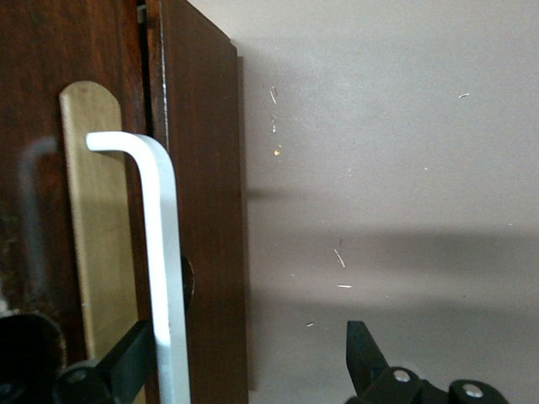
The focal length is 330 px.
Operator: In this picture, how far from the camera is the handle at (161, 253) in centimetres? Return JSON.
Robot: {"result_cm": 12.8}
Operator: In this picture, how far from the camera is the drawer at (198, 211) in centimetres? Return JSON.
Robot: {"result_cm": 20.3}
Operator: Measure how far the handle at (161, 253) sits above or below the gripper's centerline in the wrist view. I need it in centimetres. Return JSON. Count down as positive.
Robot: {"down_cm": -4.6}
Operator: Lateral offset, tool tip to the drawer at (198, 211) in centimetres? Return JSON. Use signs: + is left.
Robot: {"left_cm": 3.6}
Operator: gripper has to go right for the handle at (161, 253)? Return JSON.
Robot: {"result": false}
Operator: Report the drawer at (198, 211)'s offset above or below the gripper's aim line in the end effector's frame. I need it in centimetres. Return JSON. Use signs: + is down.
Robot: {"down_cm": -5.5}
